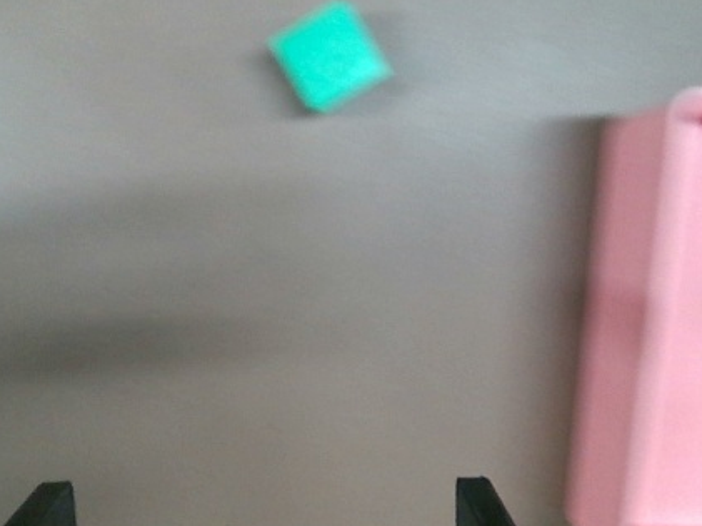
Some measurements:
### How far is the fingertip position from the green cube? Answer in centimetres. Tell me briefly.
Around 28.1 cm, I'd say.

